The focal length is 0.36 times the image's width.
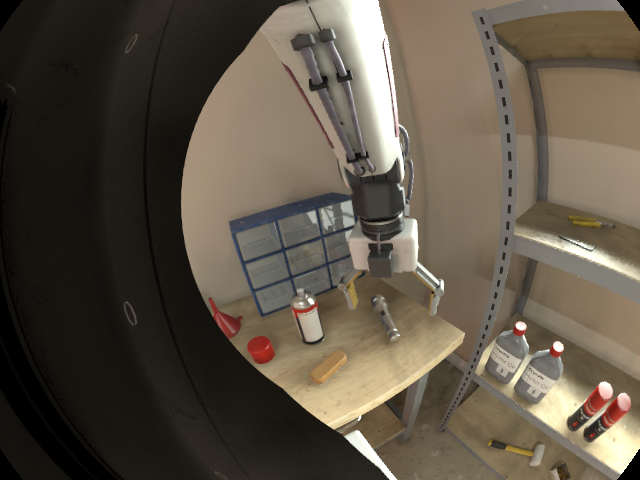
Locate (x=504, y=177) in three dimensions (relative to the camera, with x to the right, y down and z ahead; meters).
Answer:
(0.390, -0.132, 0.365)

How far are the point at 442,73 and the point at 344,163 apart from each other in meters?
0.92

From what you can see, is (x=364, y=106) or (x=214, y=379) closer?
(x=214, y=379)

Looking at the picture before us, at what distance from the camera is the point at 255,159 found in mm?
732

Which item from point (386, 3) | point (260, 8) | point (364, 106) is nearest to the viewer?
point (260, 8)

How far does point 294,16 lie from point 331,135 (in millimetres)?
122

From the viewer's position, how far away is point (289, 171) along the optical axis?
31.19 inches

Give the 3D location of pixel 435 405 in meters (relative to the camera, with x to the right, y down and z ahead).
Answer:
(0.645, 0.924, 0.938)

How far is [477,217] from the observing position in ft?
2.73

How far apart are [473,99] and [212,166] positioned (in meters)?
1.00

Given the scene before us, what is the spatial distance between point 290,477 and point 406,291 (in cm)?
133.5

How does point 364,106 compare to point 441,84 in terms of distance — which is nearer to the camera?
point 364,106

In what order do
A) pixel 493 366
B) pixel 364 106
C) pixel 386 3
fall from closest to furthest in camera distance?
pixel 364 106 → pixel 493 366 → pixel 386 3

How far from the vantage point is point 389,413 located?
2.608 ft

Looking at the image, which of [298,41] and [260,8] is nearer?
[260,8]

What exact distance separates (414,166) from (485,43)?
0.78 metres

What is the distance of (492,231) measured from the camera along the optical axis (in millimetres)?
777

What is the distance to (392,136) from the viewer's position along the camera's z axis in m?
0.19

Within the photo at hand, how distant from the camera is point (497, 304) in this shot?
455mm

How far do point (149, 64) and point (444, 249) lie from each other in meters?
1.25

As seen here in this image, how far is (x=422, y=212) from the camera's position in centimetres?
112.0

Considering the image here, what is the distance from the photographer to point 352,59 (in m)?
0.10

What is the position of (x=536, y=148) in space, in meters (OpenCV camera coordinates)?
(0.734, -0.310, 0.488)
